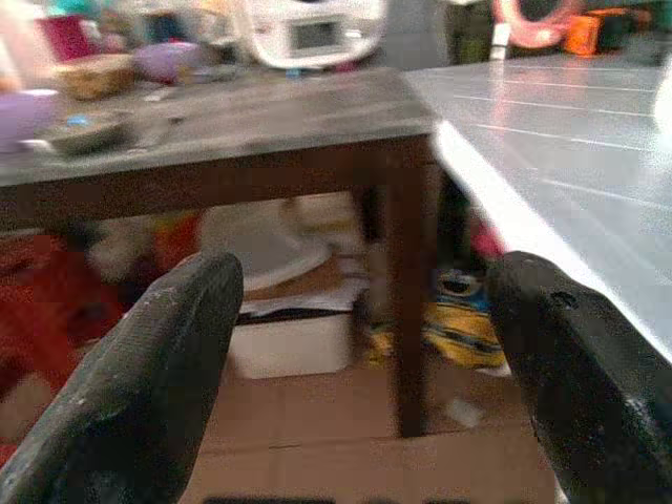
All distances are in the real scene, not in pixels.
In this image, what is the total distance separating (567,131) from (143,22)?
0.950 metres

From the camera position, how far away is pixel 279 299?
2.985 feet

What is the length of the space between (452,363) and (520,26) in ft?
2.408

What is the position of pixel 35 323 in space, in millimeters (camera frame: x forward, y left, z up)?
(799, 572, -137)

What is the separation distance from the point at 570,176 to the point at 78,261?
91.8cm

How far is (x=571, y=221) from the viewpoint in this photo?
27.8 centimetres

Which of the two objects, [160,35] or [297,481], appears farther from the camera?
[160,35]

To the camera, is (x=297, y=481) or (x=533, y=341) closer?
(x=533, y=341)

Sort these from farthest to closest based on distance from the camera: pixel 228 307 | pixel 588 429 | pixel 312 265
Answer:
pixel 312 265 → pixel 228 307 → pixel 588 429

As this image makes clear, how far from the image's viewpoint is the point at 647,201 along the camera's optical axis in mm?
290

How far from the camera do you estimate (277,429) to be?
0.932 m

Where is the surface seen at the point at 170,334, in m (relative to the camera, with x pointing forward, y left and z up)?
(0.064, 0.025, -0.013)

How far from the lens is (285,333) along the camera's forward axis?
0.941m

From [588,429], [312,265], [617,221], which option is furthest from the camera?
[312,265]

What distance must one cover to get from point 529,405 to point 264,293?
2.841 ft

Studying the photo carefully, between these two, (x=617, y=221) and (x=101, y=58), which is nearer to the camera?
(x=617, y=221)

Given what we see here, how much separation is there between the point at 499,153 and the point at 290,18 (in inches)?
23.62

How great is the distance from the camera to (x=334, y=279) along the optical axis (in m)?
0.949

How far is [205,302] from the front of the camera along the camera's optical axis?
0.248ft

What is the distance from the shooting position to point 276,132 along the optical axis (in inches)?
20.57

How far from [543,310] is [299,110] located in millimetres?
566

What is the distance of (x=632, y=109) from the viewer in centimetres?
45.9

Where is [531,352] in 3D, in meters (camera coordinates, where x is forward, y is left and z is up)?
(0.080, -0.036, -0.019)
